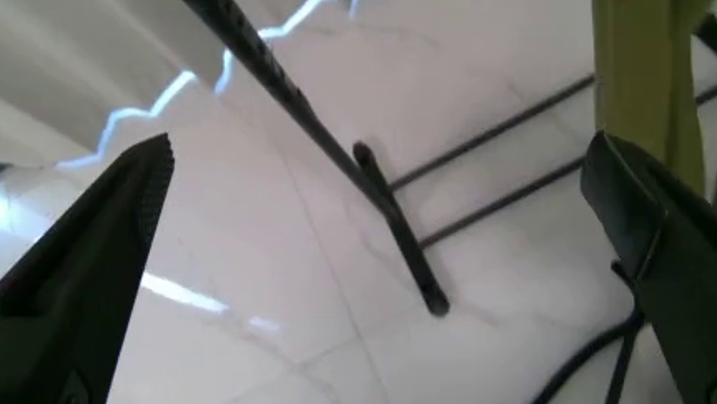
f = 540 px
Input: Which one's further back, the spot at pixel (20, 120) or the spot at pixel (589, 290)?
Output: the spot at pixel (20, 120)
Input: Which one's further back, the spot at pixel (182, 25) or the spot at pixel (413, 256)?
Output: the spot at pixel (182, 25)
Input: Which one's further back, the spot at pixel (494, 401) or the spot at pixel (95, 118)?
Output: the spot at pixel (95, 118)
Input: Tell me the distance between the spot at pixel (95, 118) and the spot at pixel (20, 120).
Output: roughly 188 mm
